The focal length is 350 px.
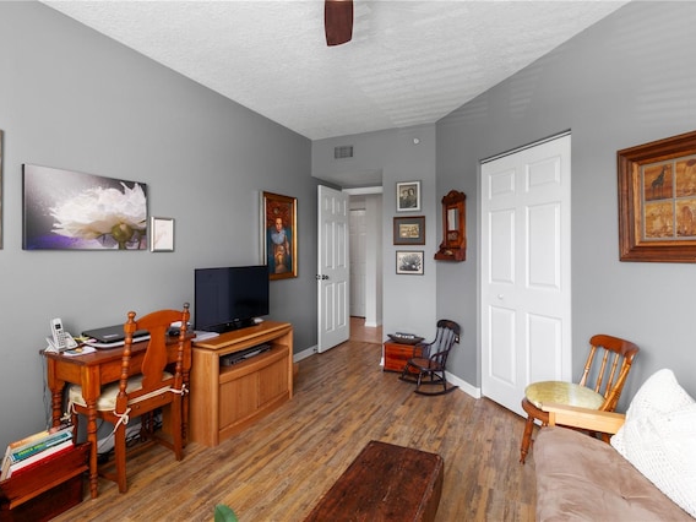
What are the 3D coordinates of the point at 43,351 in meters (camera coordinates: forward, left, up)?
(2.08, 1.80, -0.53)

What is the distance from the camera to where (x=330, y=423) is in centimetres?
289

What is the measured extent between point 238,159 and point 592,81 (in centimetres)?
299

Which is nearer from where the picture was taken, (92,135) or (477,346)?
(92,135)

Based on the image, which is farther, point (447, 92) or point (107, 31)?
point (447, 92)

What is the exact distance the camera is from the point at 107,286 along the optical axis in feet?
8.11

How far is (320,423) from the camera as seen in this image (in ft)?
9.50

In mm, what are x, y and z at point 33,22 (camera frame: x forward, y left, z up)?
(2068, 1847, 1400)

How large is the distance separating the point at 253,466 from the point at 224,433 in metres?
0.45

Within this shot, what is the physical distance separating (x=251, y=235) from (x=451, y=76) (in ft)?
7.98

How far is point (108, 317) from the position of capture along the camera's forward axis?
2475mm

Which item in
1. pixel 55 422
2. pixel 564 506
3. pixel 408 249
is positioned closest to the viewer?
pixel 564 506

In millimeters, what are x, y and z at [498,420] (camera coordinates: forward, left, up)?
(2937, -1248, -1330)

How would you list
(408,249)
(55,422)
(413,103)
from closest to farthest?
(55,422)
(413,103)
(408,249)

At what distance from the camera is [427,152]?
414cm

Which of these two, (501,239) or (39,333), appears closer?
(39,333)

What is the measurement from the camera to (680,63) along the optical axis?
185 cm

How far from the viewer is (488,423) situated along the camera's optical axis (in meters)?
2.90

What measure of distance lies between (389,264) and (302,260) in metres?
1.12

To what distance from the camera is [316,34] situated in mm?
2388

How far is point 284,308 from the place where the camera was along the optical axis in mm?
4290

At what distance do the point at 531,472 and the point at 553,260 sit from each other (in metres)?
1.46

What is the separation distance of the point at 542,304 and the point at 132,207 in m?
3.21
